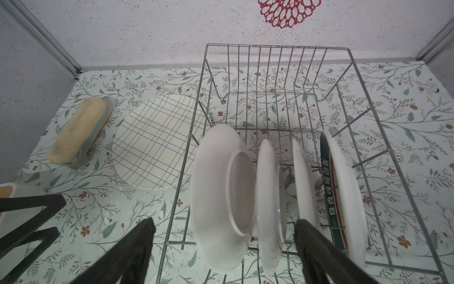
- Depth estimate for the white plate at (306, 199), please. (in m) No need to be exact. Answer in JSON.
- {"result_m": 0.17}
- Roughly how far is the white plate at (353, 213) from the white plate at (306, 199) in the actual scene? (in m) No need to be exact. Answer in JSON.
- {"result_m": 0.04}
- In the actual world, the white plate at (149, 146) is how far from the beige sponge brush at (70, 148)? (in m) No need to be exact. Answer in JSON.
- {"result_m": 0.17}
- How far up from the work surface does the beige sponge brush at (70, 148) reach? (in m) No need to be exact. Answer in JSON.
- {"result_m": 0.05}
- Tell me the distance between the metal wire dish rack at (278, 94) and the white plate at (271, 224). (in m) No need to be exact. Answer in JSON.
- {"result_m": 0.36}
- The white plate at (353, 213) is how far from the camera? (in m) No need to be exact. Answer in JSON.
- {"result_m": 0.15}
